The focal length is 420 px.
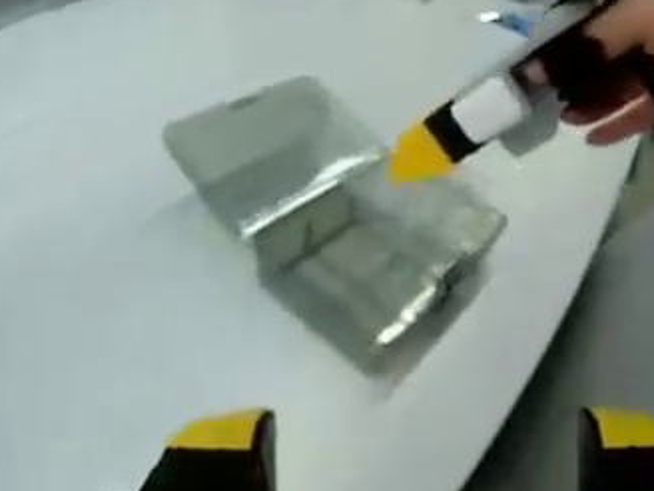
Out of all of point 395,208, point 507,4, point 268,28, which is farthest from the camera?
point 507,4

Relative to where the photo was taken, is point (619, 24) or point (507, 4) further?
point (507, 4)

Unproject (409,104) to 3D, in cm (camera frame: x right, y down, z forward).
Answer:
(10.5, -18.6, 53.2)

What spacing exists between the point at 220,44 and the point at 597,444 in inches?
27.48

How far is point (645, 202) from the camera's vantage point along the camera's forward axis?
5.714 ft

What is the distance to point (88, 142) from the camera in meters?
0.412

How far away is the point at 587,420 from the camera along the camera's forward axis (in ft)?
0.286

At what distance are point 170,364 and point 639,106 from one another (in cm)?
31.0

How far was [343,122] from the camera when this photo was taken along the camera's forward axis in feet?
1.243

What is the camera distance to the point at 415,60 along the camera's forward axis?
651mm

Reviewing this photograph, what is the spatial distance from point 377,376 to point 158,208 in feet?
0.759

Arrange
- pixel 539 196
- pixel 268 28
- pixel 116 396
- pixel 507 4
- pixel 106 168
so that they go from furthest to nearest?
pixel 507 4, pixel 268 28, pixel 539 196, pixel 106 168, pixel 116 396

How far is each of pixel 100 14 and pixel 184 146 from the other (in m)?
0.728

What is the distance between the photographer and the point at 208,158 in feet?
1.027

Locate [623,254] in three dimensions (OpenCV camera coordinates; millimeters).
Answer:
(283, 11, 338)

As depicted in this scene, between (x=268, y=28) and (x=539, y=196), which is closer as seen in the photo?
(x=539, y=196)

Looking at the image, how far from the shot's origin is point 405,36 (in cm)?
74.0

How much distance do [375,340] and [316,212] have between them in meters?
0.103

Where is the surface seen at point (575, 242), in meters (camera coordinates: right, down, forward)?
(0.246, -0.002, 0.372)

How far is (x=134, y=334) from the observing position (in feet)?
0.880

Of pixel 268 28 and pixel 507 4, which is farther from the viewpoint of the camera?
pixel 507 4

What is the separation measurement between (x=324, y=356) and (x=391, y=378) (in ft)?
0.152

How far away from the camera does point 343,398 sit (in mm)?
253
